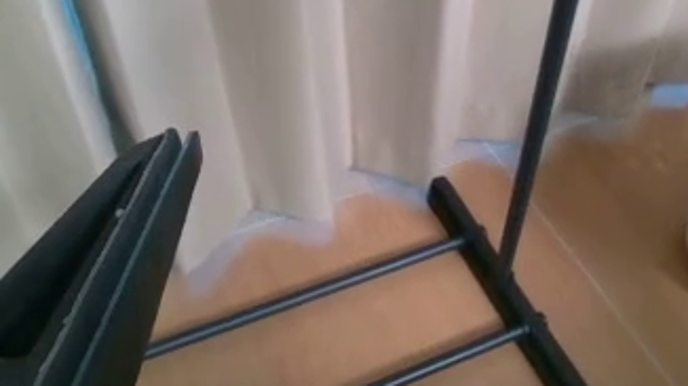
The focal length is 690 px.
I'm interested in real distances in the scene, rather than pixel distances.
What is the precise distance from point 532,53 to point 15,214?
732 mm

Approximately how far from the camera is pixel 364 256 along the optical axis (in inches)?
41.38

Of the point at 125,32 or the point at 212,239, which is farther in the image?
the point at 212,239

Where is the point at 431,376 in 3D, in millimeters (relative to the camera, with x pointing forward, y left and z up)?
(910, -116, -242)

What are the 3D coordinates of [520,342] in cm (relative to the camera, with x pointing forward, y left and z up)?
(92.9, -24.0, -20.4)

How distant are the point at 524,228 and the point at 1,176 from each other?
724 mm

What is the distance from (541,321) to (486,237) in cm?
15.5

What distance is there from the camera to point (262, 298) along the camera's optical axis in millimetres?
1006

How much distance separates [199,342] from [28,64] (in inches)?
17.23

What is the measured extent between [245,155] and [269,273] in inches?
7.35

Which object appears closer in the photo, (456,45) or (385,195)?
(456,45)

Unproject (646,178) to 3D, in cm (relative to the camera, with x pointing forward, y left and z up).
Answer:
(113.7, -51.4, 2.5)

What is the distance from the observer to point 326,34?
33.50 inches

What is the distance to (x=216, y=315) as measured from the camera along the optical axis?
0.99 metres

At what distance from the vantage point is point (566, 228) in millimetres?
1066

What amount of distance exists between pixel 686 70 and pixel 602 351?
600 mm

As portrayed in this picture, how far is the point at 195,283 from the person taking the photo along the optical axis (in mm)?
1023

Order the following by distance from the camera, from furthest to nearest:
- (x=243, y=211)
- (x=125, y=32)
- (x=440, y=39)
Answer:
(x=243, y=211) > (x=440, y=39) > (x=125, y=32)

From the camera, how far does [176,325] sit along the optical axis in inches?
38.57

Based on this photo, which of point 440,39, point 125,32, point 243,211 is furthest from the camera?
point 243,211

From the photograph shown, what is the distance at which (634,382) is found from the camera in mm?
890

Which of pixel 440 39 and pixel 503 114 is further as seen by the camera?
pixel 503 114

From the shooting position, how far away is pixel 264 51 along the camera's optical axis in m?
0.81
